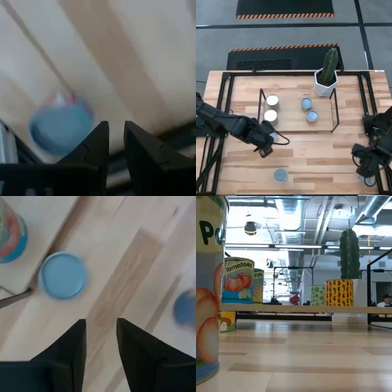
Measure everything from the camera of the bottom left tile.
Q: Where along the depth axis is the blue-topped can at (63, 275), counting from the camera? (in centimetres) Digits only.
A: 24.4
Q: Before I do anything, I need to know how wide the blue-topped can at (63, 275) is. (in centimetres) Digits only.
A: 6.6
